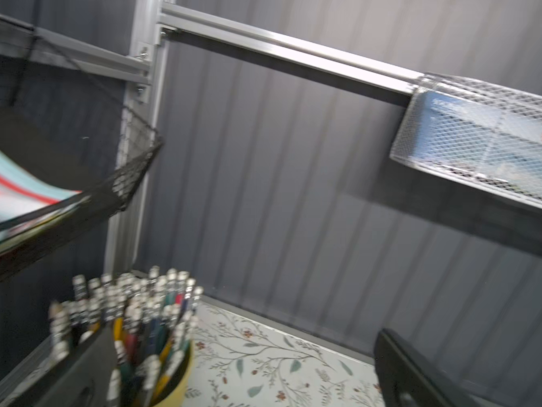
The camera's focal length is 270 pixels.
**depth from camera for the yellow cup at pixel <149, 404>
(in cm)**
20.8 cm

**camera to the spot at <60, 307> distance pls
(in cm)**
19.6 cm

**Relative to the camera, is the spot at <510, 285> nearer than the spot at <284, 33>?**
no

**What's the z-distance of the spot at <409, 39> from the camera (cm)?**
42.1 cm

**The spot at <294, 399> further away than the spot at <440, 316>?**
no

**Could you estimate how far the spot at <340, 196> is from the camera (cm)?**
50.7 cm

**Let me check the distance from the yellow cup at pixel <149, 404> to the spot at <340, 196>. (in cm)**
40.2 cm

